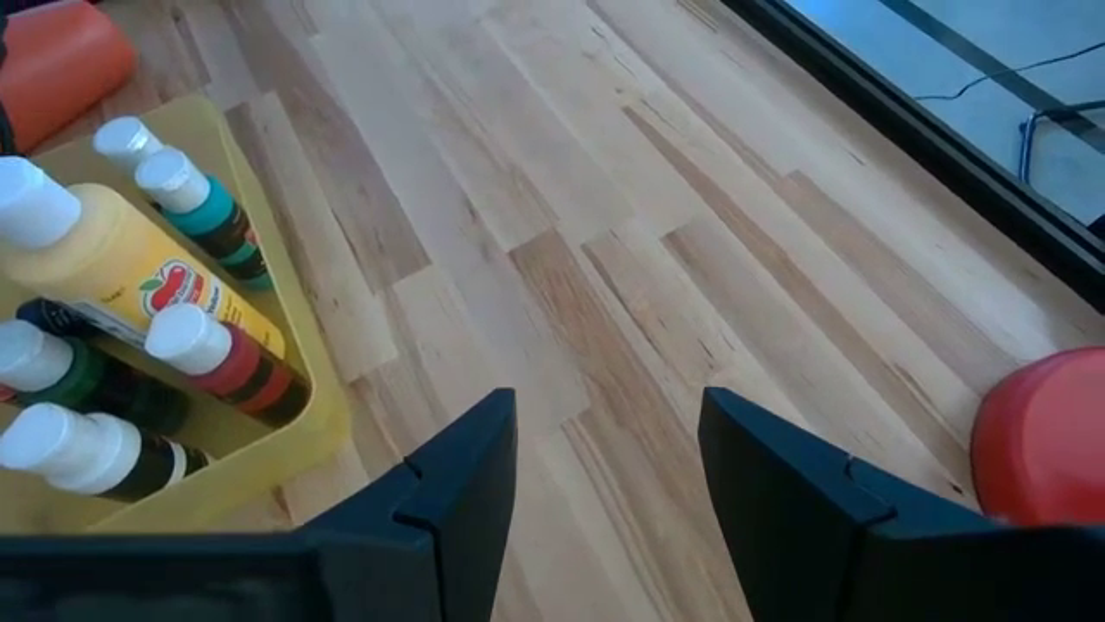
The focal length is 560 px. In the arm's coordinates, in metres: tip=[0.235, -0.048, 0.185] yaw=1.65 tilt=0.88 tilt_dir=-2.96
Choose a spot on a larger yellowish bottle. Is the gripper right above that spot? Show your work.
Larger yellowish bottle: at (87, 253)
Where the gripper would land: (630, 539)
Error right in the image ≈ -0.207 m
Error up in the image ≈ 0.088 m
Image right, in the arm's axes = (cos(yaw), sin(yaw)) = (cos(1.65), sin(1.65)) = (-0.079, 0.997)
Image up, in the arm's axes = (-sin(yaw), cos(yaw)) = (-0.997, -0.079)
Move = error right × image right + error up × image up = -0.207 × (-0.079, 0.997) + 0.088 × (-0.997, -0.079) = (-0.071, -0.213) m
New position = tip + move = (0.235, -0.048) + (-0.071, -0.213) = (0.164, -0.261) m
Distance to move = √((-0.071)² + (-0.213)²) = 0.225 m
Lined up (within 0.02 m)? 0.225 ≥ 0.02, so no
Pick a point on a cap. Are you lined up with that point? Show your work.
Cap: at (40, 206)
Where the gripper would land: (630, 539)
Error right in the image ≈ -0.209 m
Error up in the image ≈ 0.094 m
Image right, in the arm's axes = (cos(yaw), sin(yaw)) = (cos(1.65), sin(1.65)) = (-0.079, 0.997)
Image up, in the arm's axes = (-sin(yaw), cos(yaw)) = (-0.997, -0.079)
Move = error right × image right + error up × image up = -0.209 × (-0.079, 0.997) + 0.094 × (-0.997, -0.079) = (-0.077, -0.216) m
New position = tip + move = (0.235, -0.048) + (-0.077, -0.216) = (0.158, -0.264) m
Distance to move = √((-0.077)² + (-0.216)²) = 0.229 m
Lined up (within 0.02 m)? 0.229 ≥ 0.02, so no
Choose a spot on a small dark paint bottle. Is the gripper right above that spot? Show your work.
Small dark paint bottle: at (201, 344)
Where the gripper would land: (630, 539)
Error right in the image ≈ -0.182 m
Error up in the image ≈ 0.067 m
Image right, in the arm's axes = (cos(yaw), sin(yaw)) = (cos(1.65), sin(1.65)) = (-0.079, 0.997)
Image up, in the arm's axes = (-sin(yaw), cos(yaw)) = (-0.997, -0.079)
Move = error right × image right + error up × image up = -0.182 × (-0.079, 0.997) + 0.067 × (-0.997, -0.079) = (-0.052, -0.187) m
New position = tip + move = (0.235, -0.048) + (-0.052, -0.187) = (0.183, -0.235) m
Distance to move = √((-0.052)² + (-0.187)²) = 0.194 m
Lined up (within 0.02 m)? 0.194 ≥ 0.02, so no
